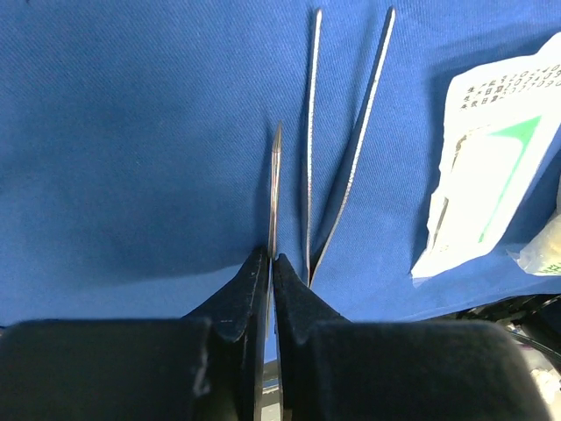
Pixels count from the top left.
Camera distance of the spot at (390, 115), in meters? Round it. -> approximately 0.11 m
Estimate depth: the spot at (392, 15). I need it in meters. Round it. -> approximately 0.09 m
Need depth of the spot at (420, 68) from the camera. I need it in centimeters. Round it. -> approximately 11 cm
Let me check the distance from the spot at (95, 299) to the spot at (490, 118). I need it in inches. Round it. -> approximately 7 in
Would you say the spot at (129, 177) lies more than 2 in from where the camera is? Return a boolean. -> true
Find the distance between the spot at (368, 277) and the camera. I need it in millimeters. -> approximately 188 mm
